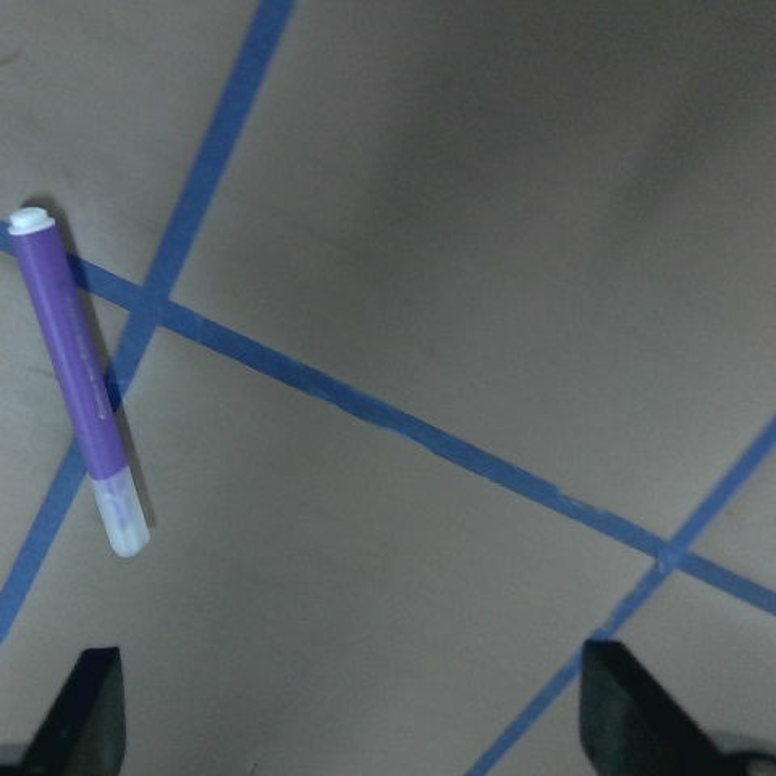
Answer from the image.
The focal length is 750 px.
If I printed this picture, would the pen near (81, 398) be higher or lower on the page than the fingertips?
Higher.

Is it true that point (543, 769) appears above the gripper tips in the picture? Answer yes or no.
No.

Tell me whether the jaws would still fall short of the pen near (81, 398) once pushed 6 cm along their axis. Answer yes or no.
Yes.

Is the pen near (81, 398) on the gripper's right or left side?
Left.

